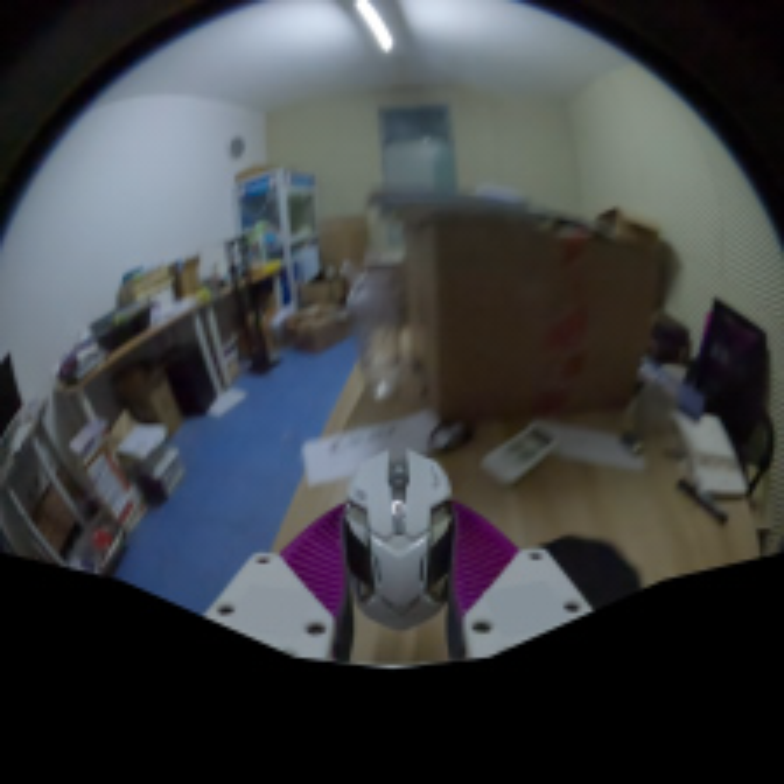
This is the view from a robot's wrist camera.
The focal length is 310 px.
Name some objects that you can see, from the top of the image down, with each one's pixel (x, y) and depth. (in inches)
large cardboard box: [341, 239], 112.6 in
large cardboard box: [187, 274], 72.7 in
large cardboard box: [320, 292], 116.2 in
large cardboard box: [509, 316], 15.4 in
large cardboard box: [320, 327], 100.2 in
large cardboard box: [145, 393], 58.2 in
white paper sheet: [225, 400], 80.6 in
white paper sheet: [145, 439], 45.9 in
white calculator: [530, 446], 15.9 in
white paper sheet: [607, 449], 15.6 in
white paper sheet: [327, 460], 17.2 in

